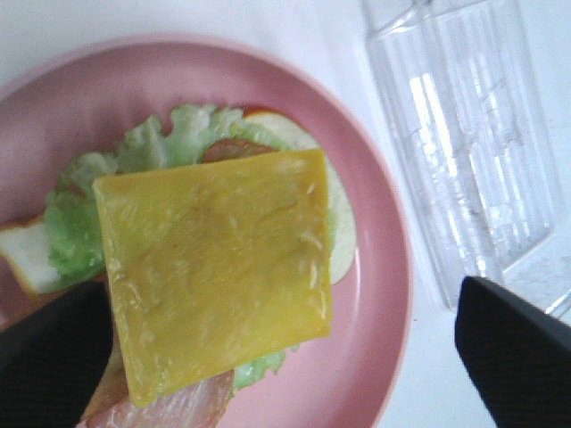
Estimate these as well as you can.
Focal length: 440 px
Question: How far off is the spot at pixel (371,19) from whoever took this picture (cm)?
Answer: 24.7 centimetres

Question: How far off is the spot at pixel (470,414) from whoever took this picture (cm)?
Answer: 29.0 centimetres

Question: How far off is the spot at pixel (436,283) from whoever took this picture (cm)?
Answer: 27.5 centimetres

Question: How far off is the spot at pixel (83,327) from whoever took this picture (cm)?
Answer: 10.4 centimetres

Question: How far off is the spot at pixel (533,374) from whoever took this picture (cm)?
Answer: 9.0 centimetres

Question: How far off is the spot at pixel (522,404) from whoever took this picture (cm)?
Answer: 9.3 centimetres

